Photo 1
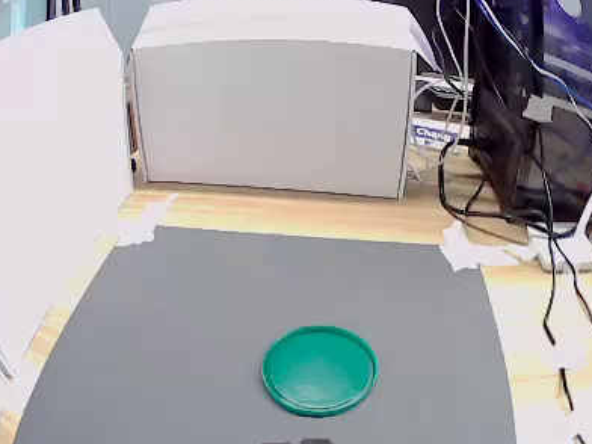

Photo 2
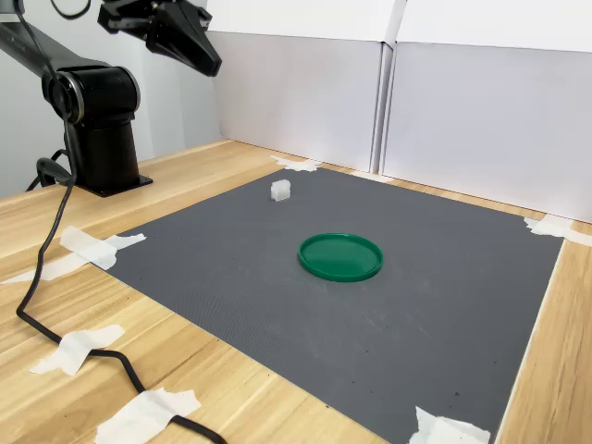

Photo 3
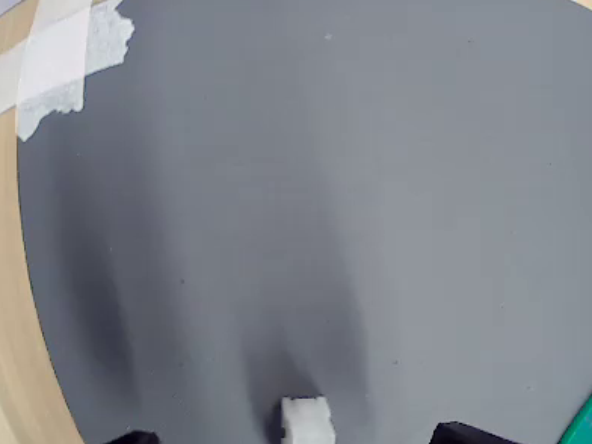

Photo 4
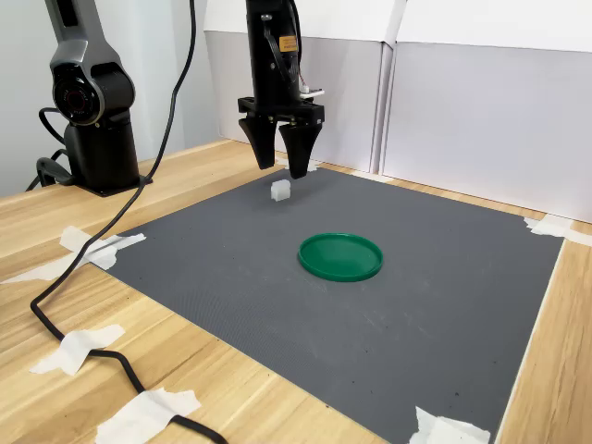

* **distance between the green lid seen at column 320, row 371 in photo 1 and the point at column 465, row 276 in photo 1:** 184 mm
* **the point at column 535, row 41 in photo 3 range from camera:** 125 mm
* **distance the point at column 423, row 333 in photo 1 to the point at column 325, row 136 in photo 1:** 254 mm
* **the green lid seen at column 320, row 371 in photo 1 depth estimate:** 304 mm
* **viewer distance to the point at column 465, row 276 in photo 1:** 393 mm
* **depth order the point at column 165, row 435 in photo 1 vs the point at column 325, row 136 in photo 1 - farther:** the point at column 325, row 136 in photo 1
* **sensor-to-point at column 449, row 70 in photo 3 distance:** 120 mm
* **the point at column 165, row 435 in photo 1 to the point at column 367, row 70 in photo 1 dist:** 401 mm
